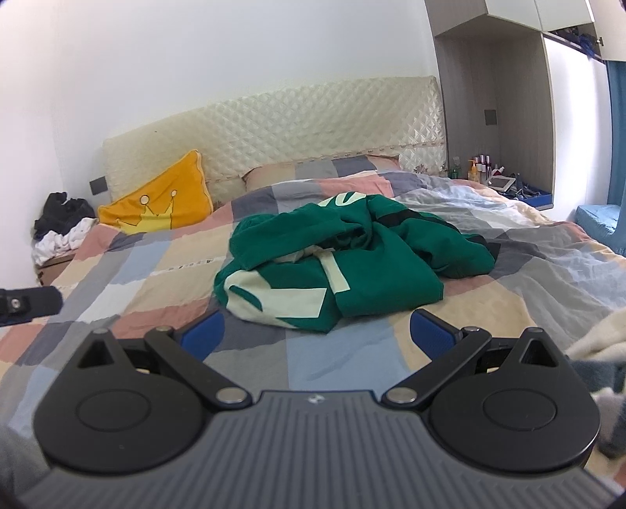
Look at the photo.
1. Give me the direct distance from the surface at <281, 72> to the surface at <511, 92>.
The actual distance between the surface at <281, 72> and the surface at <511, 92> is close to 4.0 ft.
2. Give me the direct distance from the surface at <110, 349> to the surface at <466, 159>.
The actual distance between the surface at <110, 349> and the surface at <466, 159> is close to 5.4 ft.
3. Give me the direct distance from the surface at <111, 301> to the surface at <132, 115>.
The actual distance between the surface at <111, 301> and the surface at <132, 115> is close to 3.7 ft.
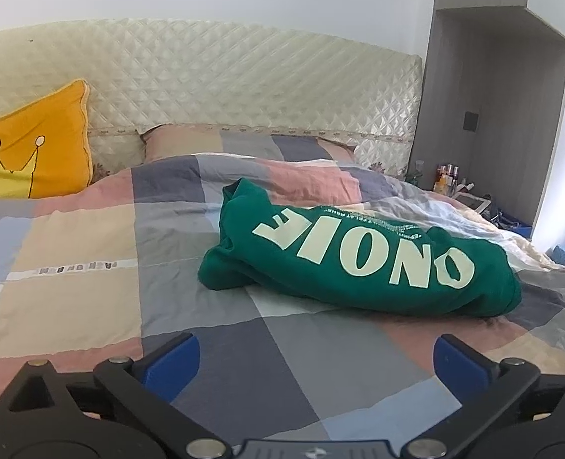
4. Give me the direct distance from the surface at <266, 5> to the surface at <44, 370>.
The actual distance between the surface at <266, 5> and the surface at <44, 370> is close to 4.6 ft.
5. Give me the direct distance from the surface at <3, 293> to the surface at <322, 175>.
The actual distance between the surface at <3, 293> and the surface at <322, 175> is close to 2.7 ft.
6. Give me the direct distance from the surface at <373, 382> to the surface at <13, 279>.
The actual distance between the surface at <373, 382> and the surface at <13, 279> is close to 1.9 ft.
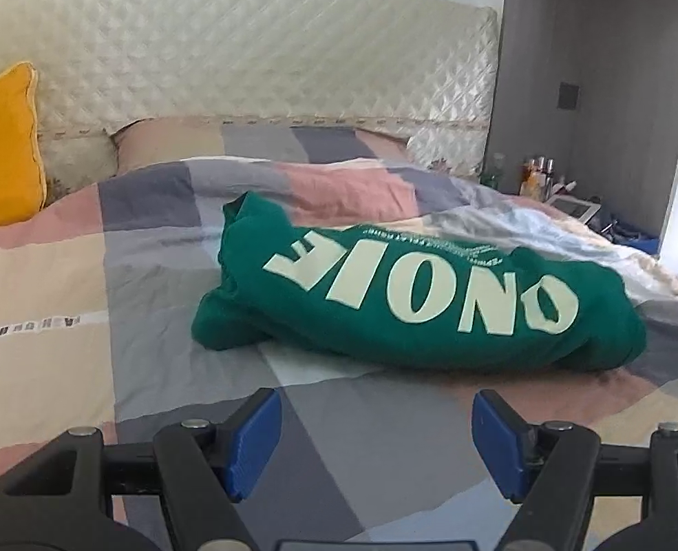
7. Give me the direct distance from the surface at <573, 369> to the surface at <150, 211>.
The actual distance between the surface at <573, 369> and the surface at <150, 211> is close to 2.3 ft.
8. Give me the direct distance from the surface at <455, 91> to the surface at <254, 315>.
The actual distance between the surface at <455, 91> and the surface at <254, 315> is close to 3.7 ft.
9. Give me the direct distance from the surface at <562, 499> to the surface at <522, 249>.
The actual distance between the surface at <562, 499> and the surface at <522, 249> is close to 1.9 ft.
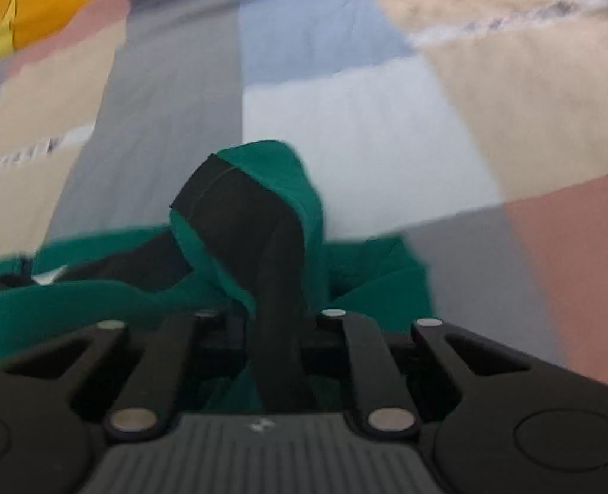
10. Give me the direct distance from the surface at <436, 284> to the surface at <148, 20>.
The actual distance between the surface at <436, 284> and the surface at <148, 20> is close to 1.6 ft.
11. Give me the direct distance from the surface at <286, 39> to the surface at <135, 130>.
The actual distance between the surface at <286, 39> and the surface at <135, 130> is close to 0.6 ft.
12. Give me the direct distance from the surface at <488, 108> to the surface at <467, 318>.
The actual distance between the surface at <488, 108> and the surface at <467, 318> is close to 0.6 ft.
